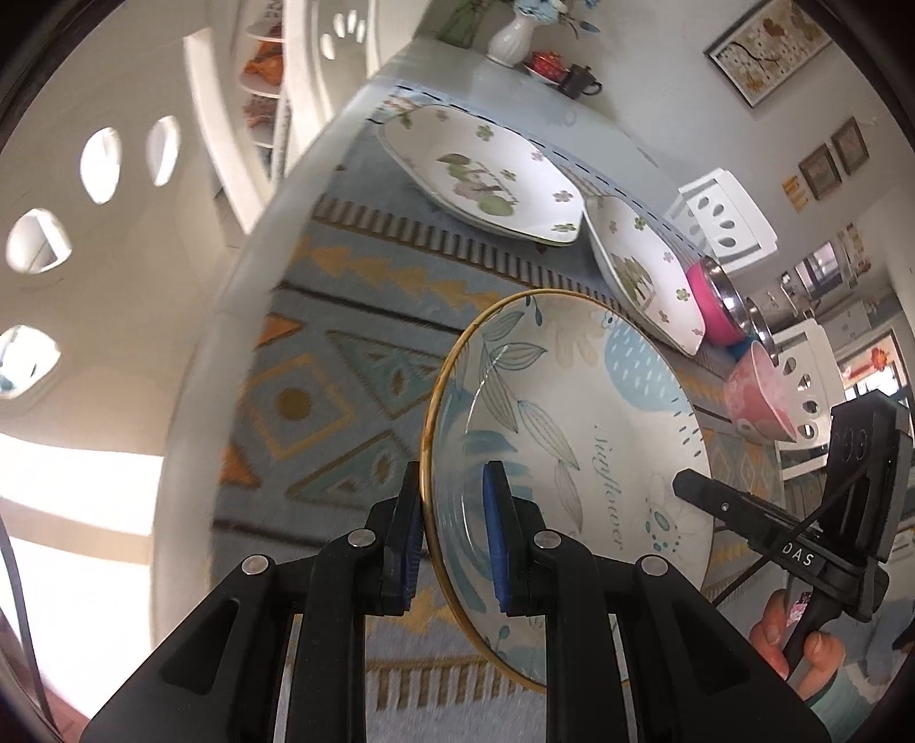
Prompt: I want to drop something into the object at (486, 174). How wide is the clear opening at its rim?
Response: approx. 18.0 centimetres

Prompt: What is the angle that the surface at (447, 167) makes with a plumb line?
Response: approx. 90°

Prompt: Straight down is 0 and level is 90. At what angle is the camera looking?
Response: approx. 34°

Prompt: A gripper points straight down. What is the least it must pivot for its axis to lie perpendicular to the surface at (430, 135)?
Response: approx. 35°

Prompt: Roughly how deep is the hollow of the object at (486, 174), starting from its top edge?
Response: approx. 2.8 centimetres

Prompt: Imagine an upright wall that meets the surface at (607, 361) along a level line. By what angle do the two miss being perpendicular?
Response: approx. 32°

